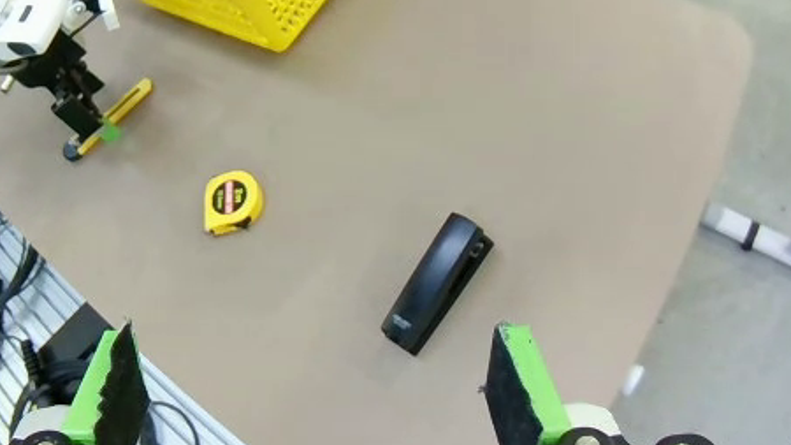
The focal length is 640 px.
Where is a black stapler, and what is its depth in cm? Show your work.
Pixel: (461, 245)
Edges: (397, 342), (476, 223)
Apparent span = sqrt((476 - 397)^2 + (342 - 223)^2) = 143 px
True span: about 11.3 cm
Depth = focal length * true span / apparent span = 640 * 11.3 / 143 = 50.6 cm
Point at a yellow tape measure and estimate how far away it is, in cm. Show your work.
Pixel: (234, 201)
Edges: (233, 171), (233, 231)
Apparent span = 231 - 171 = 60 px
True span: about 6.2 cm
Depth = focal length * true span / apparent span = 640 * 6.2 / 60 = 66.1 cm
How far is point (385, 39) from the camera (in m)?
0.692
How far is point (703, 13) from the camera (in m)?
0.561
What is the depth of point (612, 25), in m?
0.598
